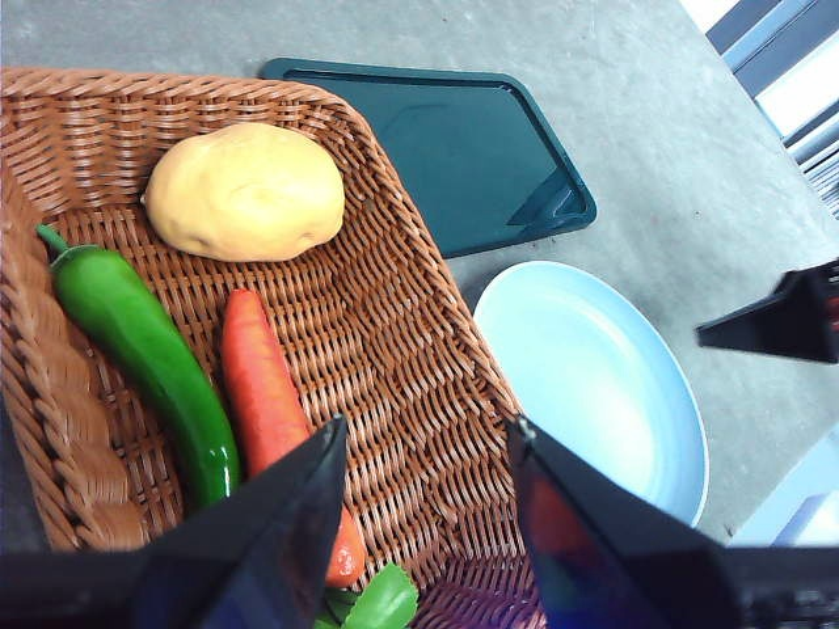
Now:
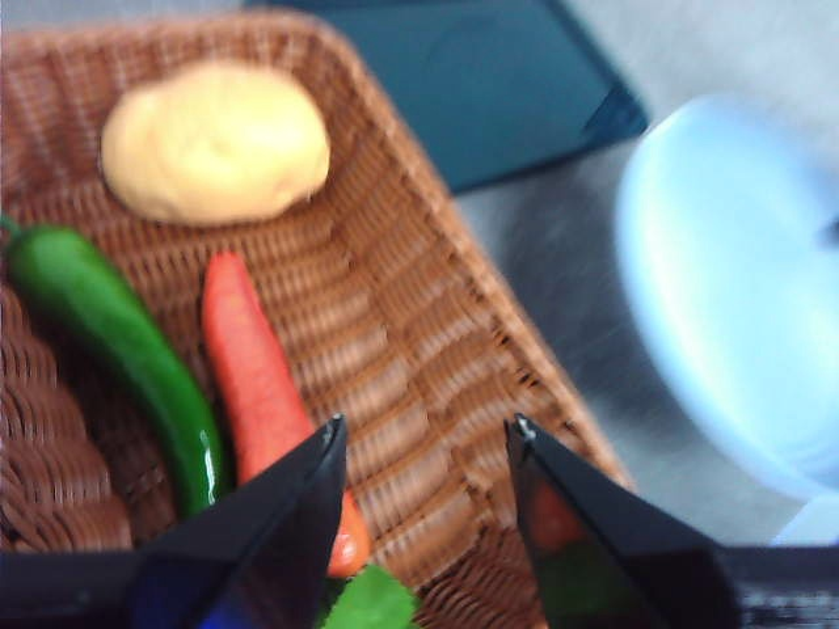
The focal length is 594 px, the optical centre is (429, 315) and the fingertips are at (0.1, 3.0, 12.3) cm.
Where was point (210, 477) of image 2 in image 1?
[227, 491]
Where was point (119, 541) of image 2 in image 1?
[139, 542]
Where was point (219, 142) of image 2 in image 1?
[258, 190]
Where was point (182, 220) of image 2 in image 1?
[213, 255]
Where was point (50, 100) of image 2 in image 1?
[102, 131]
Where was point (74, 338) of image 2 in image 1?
[112, 351]
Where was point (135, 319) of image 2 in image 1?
[172, 338]
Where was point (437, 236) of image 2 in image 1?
[434, 290]
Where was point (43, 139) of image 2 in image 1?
[89, 166]
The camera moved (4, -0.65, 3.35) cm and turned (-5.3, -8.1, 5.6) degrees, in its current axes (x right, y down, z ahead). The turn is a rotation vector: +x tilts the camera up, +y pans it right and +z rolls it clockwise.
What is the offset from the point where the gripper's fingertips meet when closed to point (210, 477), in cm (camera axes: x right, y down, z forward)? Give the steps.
Same point in image 1: (227, 491)
Lens distortion: small
With the camera's turn undone = (227, 491) rotated by (5.3, 8.1, -5.6) degrees = (335, 441)
Parallax in x = 335 − 210 = 125 px
Pixels from centre = 335 − 429 = -94 px
Depth = (focal length × move right − pixels from centre × move ahead) ÷ parallax = (594 × 4 − (-94) × 3.35) ÷ 125 = (2376 − (-314.9)) ÷ 125 = 2690.9 ÷ 125 = 21.5 cm
Right of the camera = (x − centre x) × depth ÷ focal length = (210 − 429) × 21.5 ÷ 594 = -7.9 cm
Down from the camera = (y − centre y) × depth ÷ focal length = (477 − 315) × 21.5 ÷ 594 = 5.9 cm
Offset = (right, down, depth) − fingertips = (-7.9, 5.9, 21.5) − (0.1, 3.0, 12.3) = (-8.0, 2.9, 9.2) cm
If I closed now, would that point be between the fingertips? no
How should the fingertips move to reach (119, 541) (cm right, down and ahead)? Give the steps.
Same point in image 1: (139, 542)
Lens distortion: small
With the camera's turn undone = (139, 542) rotated by (5.3, 8.1, -5.6) degrees = (262, 492)
Parallax in x = 262 − 119 = 143 px
Pixels from centre = 262 − 429 = -167 px
Depth = (focal length × move right − pixels from centre × move ahead) ÷ parallax = (594 × 4 − (-167) × 3.35) ÷ 143 = (2376 − (-559.45)) ÷ 143 = 2935.45 ÷ 143 = 20.5 cm
Right of the camera ≈ -10.5 cm
Down from the camera ≈ 7.8 cm
Offset = (right, down, depth) − fingertips = (-10.5, 7.8, 20.5) − (0.1, 3.0, 12.3) = (-10.6, 4.8, 8.2) cm
If I closed now, would that point be between the fingertips? no
